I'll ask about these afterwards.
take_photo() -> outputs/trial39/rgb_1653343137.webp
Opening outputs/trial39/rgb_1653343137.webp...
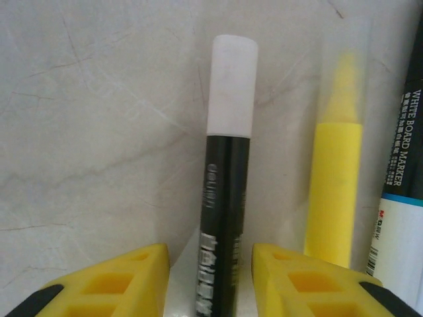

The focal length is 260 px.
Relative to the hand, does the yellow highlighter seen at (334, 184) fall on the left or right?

right

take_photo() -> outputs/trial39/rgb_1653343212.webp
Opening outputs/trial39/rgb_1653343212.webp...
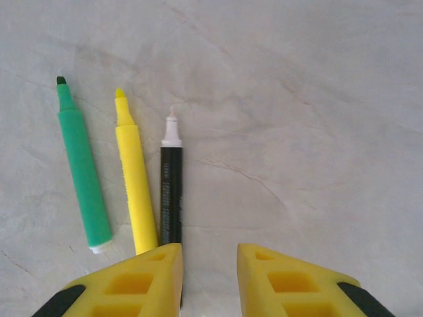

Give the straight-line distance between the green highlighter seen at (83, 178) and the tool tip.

~4.6 inches

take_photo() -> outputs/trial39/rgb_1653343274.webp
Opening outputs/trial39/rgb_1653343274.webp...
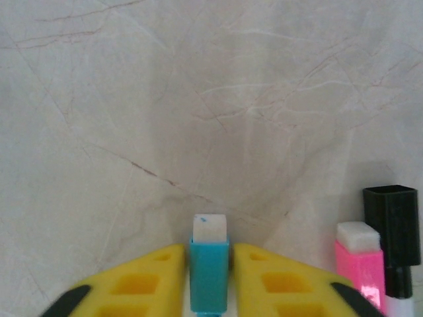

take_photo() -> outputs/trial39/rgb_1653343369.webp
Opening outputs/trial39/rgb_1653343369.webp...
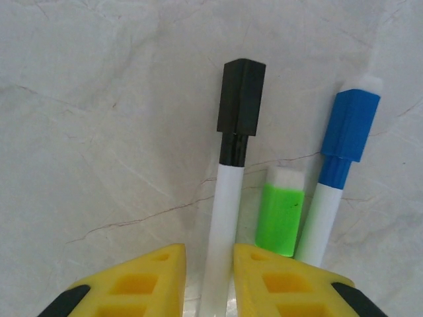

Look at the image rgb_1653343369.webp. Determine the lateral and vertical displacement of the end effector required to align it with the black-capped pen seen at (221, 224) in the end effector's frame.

right 0.2 inches, up 0.5 inches

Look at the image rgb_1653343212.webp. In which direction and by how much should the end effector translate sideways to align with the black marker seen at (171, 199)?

left 0.9 inches

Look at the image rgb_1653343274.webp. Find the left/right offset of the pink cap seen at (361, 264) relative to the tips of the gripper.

right 1.8 inches

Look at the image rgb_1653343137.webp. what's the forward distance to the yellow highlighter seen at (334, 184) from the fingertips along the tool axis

~0.3 inches

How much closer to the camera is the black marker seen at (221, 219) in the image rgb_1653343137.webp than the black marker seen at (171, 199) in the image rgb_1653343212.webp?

3.4 inches

